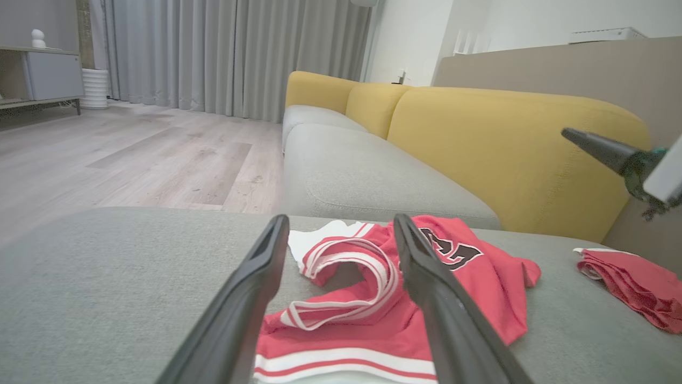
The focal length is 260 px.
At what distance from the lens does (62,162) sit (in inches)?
49.32

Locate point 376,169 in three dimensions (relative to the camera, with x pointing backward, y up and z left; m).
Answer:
(-0.775, 0.067, -0.103)

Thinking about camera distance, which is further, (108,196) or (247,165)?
(247,165)

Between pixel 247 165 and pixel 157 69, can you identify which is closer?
pixel 247 165

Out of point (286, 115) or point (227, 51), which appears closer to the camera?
point (286, 115)

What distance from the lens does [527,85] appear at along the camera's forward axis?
1.067 m

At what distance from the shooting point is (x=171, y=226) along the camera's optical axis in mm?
332

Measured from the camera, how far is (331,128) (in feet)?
4.628

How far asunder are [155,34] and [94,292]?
3.723 meters

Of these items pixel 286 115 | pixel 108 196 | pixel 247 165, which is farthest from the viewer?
pixel 286 115

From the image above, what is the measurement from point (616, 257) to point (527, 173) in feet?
1.216

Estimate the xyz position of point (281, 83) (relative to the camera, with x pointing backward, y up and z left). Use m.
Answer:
(-3.350, 1.362, 0.745)

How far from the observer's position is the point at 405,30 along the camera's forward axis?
2.279 metres

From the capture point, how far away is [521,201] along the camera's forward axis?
710 mm

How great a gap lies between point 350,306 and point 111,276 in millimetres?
222

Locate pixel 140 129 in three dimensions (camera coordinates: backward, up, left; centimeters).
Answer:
(-204.6, 49.5, 158.1)

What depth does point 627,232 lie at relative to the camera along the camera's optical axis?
2.278 feet

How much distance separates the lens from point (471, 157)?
92.1 cm

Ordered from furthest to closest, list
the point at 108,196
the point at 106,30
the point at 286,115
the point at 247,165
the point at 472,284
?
the point at 106,30
the point at 286,115
the point at 247,165
the point at 108,196
the point at 472,284

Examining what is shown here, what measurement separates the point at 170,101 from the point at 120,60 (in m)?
0.623

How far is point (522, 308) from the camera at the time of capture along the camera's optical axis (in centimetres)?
24.9

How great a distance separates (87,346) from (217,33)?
3.642m

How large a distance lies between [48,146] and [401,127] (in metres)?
2.000
